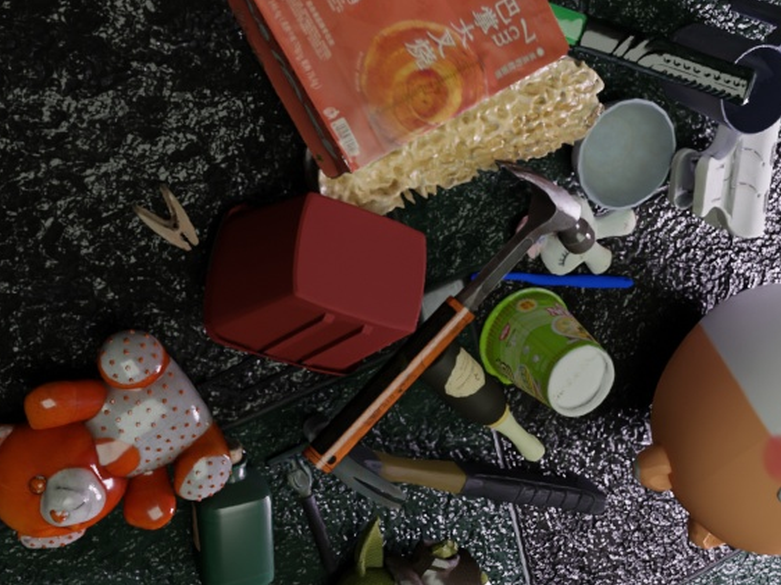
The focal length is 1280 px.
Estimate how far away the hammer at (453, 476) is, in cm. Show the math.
Edge pixels: (332, 472), (605, 504)
Physical size across the view: about 25.7 cm
Size in the image = sqrt((605 - 332)^2 + (504 - 472)^2) = 275 px
Depth = focal length * physical size / size in the image = 1280 * 25.7 / 275 = 119.6 cm
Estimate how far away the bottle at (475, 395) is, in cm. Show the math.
Edge pixels: (437, 360), (542, 458)
Physical size across the view: about 13.5 cm
Size in the image = sqrt((542 - 437)^2 + (458 - 360)^2) = 144 px
Depth = focal length * physical size / size in the image = 1280 * 13.5 / 144 = 120.0 cm
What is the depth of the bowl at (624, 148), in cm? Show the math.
Edge pixels: (624, 99), (624, 209)
Physical size across the view: about 10.1 cm
Size in the image = 209 - 99 = 110 px
Depth = focal length * physical size / size in the image = 1280 * 10.1 / 110 = 117.5 cm
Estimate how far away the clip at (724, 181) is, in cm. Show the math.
Edge pixels: (731, 128), (732, 235)
Physical size across the view: about 10.3 cm
Size in the image = sqrt((732 - 731)^2 + (235 - 128)^2) = 107 px
Depth = focal length * physical size / size in the image = 1280 * 10.3 / 107 = 123.2 cm
